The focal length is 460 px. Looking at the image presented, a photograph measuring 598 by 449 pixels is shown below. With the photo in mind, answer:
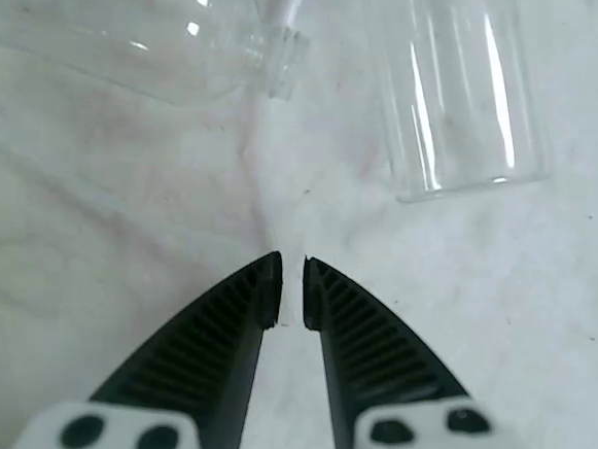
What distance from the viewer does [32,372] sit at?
0.157 meters

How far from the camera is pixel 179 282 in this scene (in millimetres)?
159

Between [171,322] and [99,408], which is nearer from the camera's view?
[99,408]

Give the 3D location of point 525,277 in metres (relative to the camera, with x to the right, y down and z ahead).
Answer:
(0.081, 0.019, 0.163)

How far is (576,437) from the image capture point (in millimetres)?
164

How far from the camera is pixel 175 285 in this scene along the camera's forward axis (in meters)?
0.159

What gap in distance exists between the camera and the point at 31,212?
6.20 inches

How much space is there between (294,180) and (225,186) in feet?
0.078

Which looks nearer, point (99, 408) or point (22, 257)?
point (99, 408)

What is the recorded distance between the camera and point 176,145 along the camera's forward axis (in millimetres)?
160

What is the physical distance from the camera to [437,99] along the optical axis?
0.162 meters

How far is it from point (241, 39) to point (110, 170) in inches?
2.48

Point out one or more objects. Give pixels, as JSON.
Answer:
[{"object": "open-necked clear bottle", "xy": [132, 25]}]

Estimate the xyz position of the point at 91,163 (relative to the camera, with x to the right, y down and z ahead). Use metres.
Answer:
(-0.069, -0.021, 0.158)

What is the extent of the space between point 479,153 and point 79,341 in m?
0.151

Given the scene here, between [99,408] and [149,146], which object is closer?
[99,408]

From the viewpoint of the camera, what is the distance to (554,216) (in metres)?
0.164

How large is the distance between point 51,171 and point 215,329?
91 millimetres
